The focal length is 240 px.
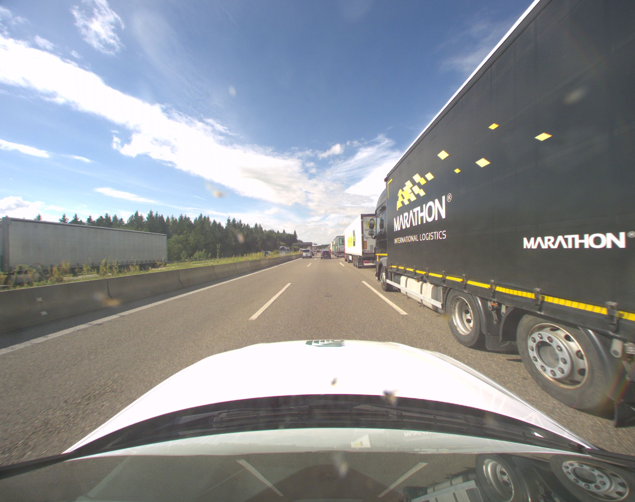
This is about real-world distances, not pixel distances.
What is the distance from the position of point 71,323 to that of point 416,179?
837cm

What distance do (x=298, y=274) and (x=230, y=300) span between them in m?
7.72

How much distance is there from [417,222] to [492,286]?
99.0 inches

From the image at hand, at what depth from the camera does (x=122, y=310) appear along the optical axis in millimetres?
6510

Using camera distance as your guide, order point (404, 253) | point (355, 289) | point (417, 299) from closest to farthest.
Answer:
point (417, 299)
point (404, 253)
point (355, 289)

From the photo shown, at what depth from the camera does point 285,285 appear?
1069 centimetres

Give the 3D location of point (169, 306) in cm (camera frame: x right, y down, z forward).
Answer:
(-438, 162, 681)

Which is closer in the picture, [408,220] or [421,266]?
[421,266]

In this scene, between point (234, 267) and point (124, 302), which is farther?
point (234, 267)

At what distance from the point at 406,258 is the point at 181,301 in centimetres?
683

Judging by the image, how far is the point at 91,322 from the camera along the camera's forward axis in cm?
529

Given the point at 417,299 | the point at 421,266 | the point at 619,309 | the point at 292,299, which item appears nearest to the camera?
the point at 619,309

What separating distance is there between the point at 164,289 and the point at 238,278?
4706 millimetres

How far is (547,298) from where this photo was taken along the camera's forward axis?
2.32 m

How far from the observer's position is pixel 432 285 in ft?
16.1

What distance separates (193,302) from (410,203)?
22.5ft

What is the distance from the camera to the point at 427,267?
4922 mm

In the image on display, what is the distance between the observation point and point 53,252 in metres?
15.8

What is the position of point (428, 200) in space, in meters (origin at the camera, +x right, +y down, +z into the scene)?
(2.16, -0.97, 4.83)

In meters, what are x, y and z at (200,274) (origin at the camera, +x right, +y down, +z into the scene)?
(-6.49, 1.29, 12.64)

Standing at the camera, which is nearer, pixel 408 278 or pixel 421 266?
pixel 421 266

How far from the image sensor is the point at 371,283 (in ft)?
34.4

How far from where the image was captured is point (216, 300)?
24.8 feet
